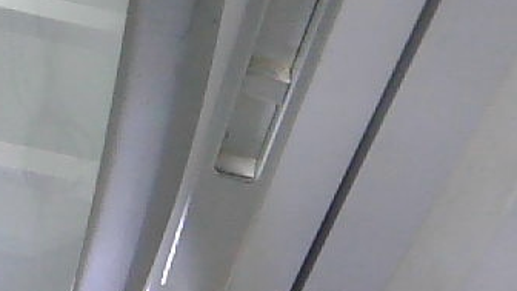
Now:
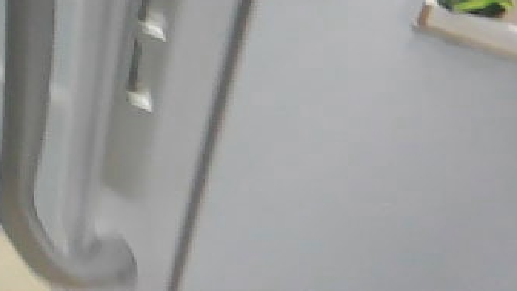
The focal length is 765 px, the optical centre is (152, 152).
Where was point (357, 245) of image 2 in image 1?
[36, 159]
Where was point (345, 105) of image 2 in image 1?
[12, 20]
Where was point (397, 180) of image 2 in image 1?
[71, 87]
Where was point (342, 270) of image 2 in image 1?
[23, 187]
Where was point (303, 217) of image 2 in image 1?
out of view
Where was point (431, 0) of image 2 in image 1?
out of view
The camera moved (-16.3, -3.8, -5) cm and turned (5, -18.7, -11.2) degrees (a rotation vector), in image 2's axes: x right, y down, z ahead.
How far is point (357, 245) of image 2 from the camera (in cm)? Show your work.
In image 1: (36, 159)
Lens distortion: small
Without the rotation = (36, 159) rotated by (-5, 18.7, 11.2) degrees = (281, 228)
Disparity in x = 281 - 357 = -76 px
Pixels from centre = 281 - 152 = 129 px
Depth = (focal length · move right - pixels from centre · move ahead) / disparity = (765 · (-16.3) - 129 · (-5)) / (-76) = (-12469.5 - (-645)) / (-76) = -11824.5 / (-76) = 155.6 cm
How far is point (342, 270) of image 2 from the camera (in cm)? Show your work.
In image 1: (23, 187)
Lens distortion: small
Without the rotation = (23, 187) rotated by (-5, 18.7, 11.2) degrees = (262, 253)
Disparity in x = 262 - 342 = -80 px
Pixels from centre = 262 - 152 = 110 px
Depth = (focal length · move right - pixels from centre · move ahead) / disparity = (765 · (-16.3) - 110 · (-5)) / (-80) = (-12469.5 - (-550)) / (-80) = -11919.5 / (-80) = 149.0 cm
